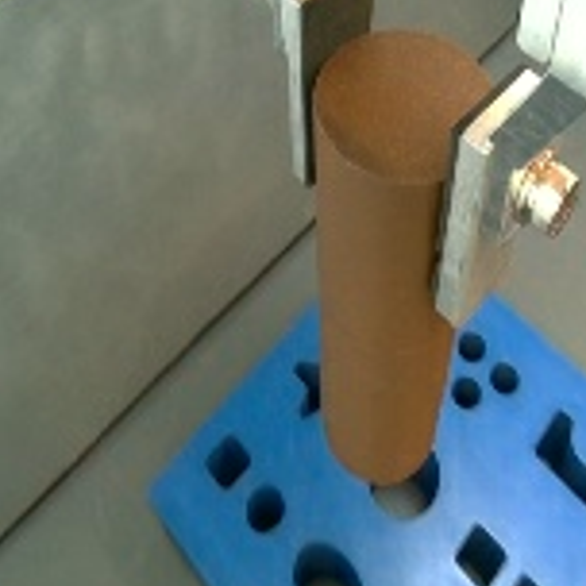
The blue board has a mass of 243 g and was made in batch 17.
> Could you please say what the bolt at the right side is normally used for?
A bolt is normally used to fasten parts together.
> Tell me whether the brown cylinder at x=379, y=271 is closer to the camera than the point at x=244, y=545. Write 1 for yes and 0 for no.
1
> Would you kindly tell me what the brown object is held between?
Two metal gripper jaws
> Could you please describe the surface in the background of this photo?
It is a plain grey surface with a dark straight line running diagonally across it.
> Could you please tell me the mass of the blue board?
243 g
